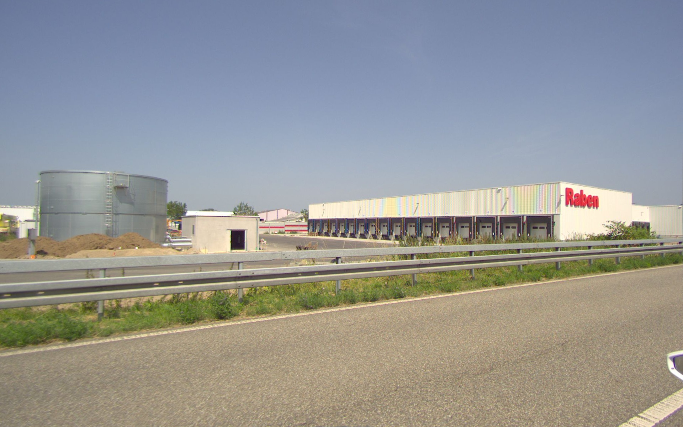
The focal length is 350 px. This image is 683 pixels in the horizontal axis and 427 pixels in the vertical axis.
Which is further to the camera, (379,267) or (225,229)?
(225,229)

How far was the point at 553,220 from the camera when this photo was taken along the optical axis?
4611cm

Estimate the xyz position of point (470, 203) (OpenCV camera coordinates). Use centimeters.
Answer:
(2049, -198, 5685)

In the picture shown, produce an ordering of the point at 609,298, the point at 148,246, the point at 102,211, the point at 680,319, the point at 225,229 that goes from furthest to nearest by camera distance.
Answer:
the point at 225,229 → the point at 102,211 → the point at 148,246 → the point at 609,298 → the point at 680,319

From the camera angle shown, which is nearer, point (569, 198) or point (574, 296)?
point (574, 296)

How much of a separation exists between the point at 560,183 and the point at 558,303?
47546 mm

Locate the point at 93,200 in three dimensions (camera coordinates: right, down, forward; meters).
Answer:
(-22.25, -1.36, 31.12)

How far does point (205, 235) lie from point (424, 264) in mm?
34503

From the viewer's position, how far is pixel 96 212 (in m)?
31.2

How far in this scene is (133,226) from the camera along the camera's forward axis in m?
33.3

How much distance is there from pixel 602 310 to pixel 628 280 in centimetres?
401

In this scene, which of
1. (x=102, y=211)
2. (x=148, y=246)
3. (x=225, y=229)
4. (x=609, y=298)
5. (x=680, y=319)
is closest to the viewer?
(x=680, y=319)

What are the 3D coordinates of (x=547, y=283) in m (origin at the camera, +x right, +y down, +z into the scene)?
(4.80, 1.54, 8.27)

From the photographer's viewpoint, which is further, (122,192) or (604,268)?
(122,192)

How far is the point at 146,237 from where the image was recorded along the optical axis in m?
27.1

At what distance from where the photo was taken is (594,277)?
9130 millimetres

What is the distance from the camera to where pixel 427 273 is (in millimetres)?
10497

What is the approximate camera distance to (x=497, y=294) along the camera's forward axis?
274 inches

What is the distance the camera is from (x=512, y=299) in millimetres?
6532

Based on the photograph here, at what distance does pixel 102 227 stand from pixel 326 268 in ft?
107

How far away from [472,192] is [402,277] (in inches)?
2028

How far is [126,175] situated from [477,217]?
47223mm

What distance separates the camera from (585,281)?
27.6 ft
